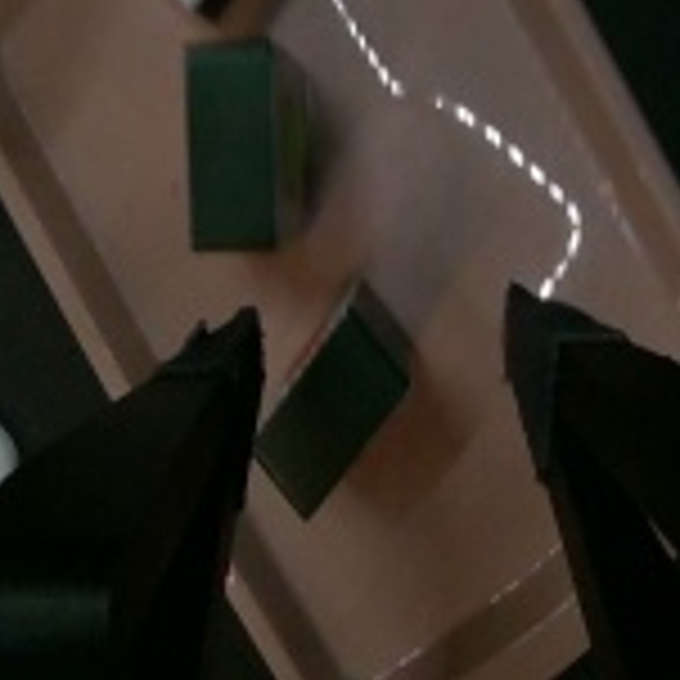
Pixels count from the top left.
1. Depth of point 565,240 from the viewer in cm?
Around 19.0 cm.
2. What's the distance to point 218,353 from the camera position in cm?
I'd estimate 12.1 cm.
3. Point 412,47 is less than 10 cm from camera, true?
no
